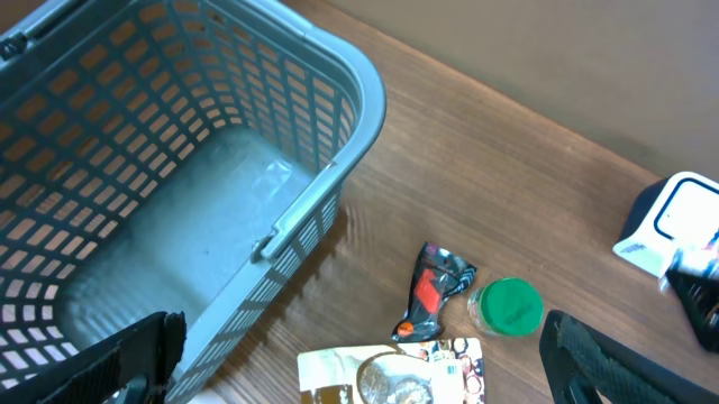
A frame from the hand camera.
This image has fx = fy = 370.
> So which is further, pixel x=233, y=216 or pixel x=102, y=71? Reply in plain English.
pixel x=233, y=216
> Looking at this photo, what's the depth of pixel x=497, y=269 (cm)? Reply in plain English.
52.0 cm, roughly.
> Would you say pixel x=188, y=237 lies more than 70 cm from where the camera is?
no
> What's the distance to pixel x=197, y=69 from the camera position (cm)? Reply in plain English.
Roughly 45.8 cm from the viewpoint.
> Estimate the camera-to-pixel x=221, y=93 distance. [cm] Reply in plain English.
50.3 cm from the camera.
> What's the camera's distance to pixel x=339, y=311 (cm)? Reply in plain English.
Around 49.9 cm.
